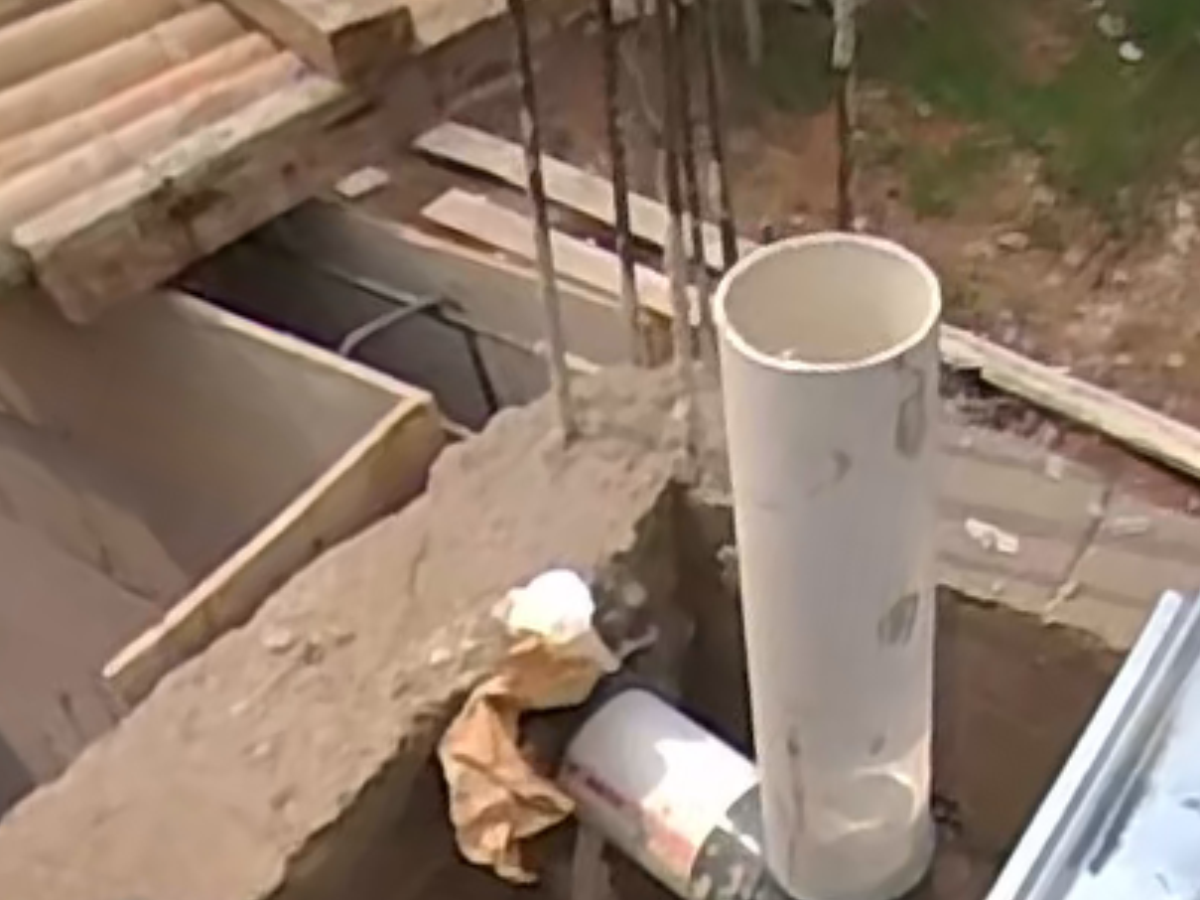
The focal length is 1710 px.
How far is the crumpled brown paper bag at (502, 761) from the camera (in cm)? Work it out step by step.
Edge pixels: (587, 582), (467, 863)
Actual span ≈ 14.8 cm
Span in pixels = √((587 - 467)² + (863 - 582)²) = 306 px
Distance from the camera = focal length × actual span / span in pixels = 1710 × 14.8 / 306 = 82.7 cm
